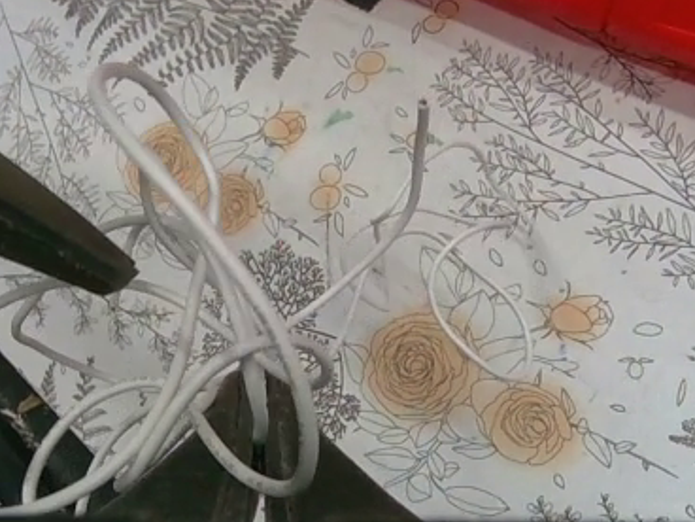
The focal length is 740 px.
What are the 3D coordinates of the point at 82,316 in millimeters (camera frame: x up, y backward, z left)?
(-24, -313, 116)

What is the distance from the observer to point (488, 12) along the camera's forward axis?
12.00 inches

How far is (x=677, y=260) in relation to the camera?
254 millimetres

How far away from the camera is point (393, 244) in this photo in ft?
0.93

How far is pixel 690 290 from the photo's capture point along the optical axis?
250mm

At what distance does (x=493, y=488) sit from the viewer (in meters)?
0.25

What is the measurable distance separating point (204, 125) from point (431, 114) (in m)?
0.10

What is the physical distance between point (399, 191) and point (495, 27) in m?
0.08

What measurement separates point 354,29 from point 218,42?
65 millimetres

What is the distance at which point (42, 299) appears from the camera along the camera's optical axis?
0.32 meters

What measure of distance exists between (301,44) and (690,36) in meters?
0.15

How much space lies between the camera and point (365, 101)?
307mm

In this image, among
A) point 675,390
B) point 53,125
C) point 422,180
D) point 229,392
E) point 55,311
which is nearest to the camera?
point 229,392

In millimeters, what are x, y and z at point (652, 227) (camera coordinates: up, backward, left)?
(11, -260, -101)

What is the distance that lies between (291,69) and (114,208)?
0.10 metres

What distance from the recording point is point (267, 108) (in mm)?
320

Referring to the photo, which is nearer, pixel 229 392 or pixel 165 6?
pixel 229 392

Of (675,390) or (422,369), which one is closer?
(675,390)

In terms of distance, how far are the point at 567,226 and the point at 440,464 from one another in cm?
9.3

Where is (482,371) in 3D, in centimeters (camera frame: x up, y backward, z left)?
(-3.8, -25.9, -4.6)

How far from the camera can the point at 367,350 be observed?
0.27 m

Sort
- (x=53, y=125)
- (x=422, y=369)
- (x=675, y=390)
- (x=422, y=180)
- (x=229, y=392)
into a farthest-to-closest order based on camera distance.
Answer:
(x=53, y=125)
(x=422, y=180)
(x=422, y=369)
(x=675, y=390)
(x=229, y=392)
